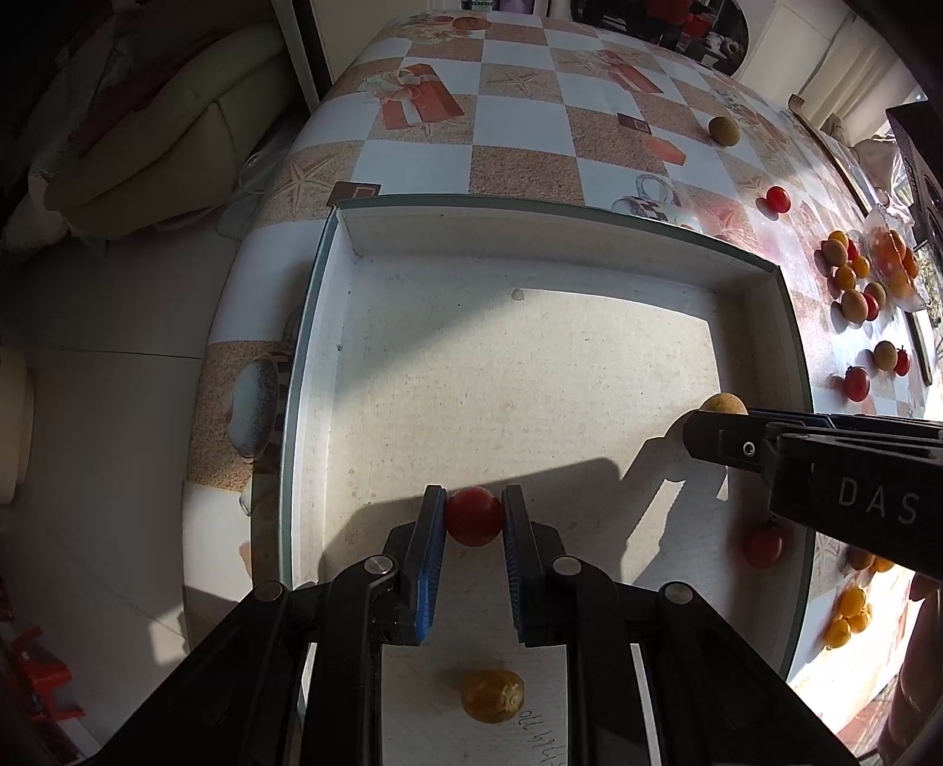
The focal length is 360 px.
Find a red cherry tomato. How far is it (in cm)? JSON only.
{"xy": [472, 517], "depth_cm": 11.2}
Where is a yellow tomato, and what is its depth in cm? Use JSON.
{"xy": [492, 694], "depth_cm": 9.7}
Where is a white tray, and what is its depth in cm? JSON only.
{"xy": [530, 248], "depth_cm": 14.5}
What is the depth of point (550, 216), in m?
0.13
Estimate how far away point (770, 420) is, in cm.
9.0
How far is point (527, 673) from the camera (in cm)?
11.5
